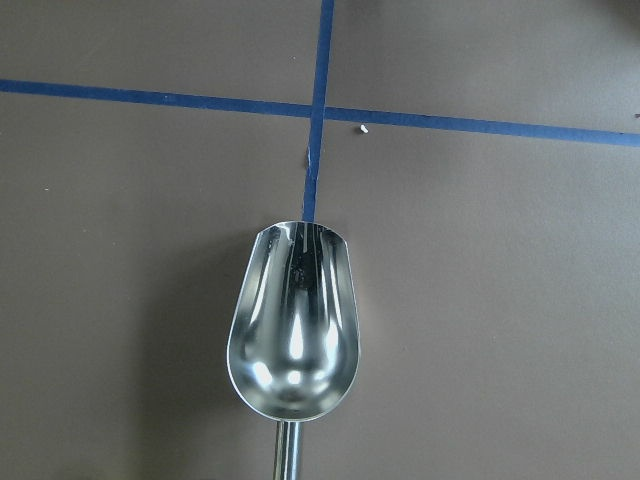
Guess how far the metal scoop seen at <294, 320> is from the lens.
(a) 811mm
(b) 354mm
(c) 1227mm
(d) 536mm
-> (b) 354mm
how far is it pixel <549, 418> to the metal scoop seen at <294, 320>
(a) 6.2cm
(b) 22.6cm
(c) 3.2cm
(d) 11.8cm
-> (b) 22.6cm
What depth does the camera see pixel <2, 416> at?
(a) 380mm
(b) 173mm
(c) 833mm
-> (a) 380mm
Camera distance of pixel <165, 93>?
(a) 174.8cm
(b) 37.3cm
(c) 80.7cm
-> (b) 37.3cm
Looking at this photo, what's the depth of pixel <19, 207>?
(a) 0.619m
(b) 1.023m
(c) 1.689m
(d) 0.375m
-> (d) 0.375m
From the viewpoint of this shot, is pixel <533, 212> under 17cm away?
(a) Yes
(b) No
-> (b) No
